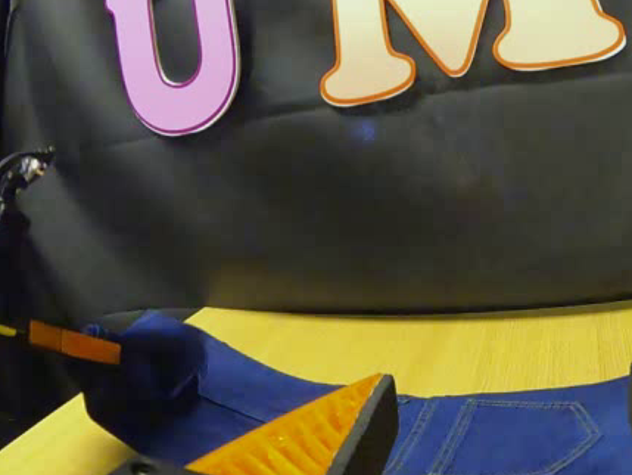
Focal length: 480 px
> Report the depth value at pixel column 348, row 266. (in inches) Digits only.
26.3
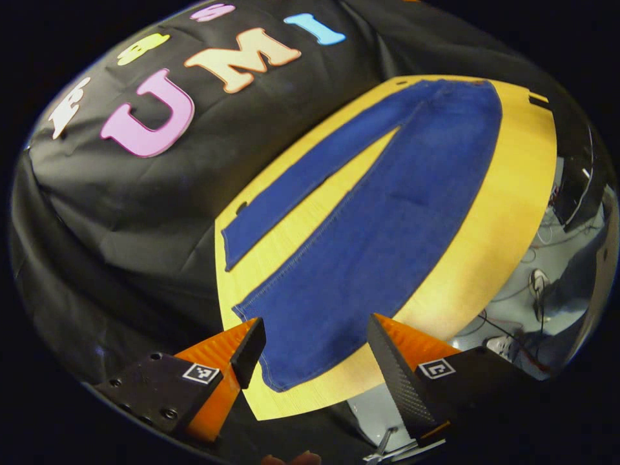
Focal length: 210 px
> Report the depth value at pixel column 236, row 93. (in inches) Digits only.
18.9
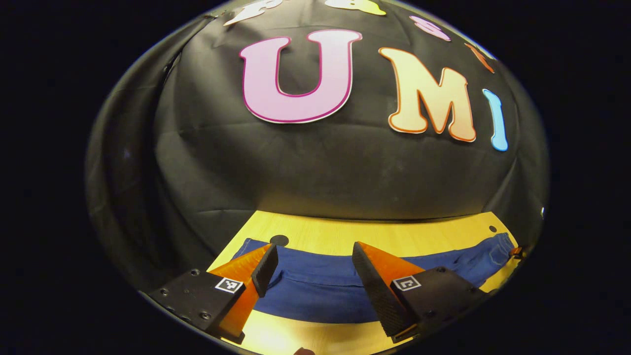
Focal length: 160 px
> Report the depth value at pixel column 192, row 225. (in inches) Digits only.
21.7
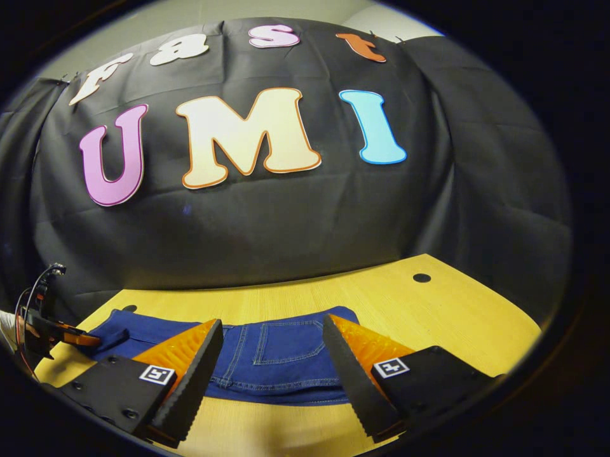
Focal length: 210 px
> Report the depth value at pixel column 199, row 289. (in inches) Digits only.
21.6
